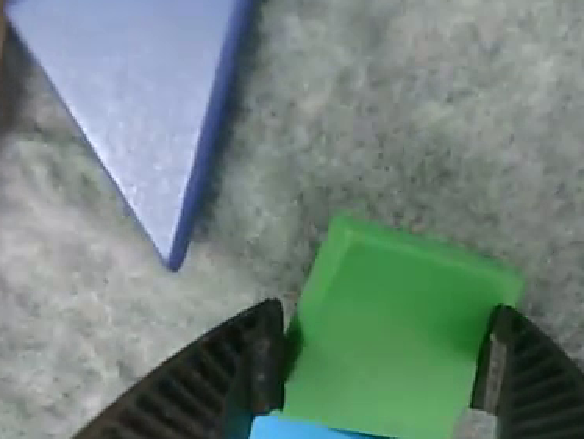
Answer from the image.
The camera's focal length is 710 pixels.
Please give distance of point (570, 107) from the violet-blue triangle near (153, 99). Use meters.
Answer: 0.067 m
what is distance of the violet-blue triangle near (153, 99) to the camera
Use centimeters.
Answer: 10.9 cm
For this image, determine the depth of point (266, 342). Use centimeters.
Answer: 11.3 cm
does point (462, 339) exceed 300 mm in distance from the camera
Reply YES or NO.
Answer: NO
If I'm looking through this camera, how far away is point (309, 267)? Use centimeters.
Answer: 12.8 cm
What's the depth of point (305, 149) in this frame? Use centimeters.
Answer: 11.9 cm
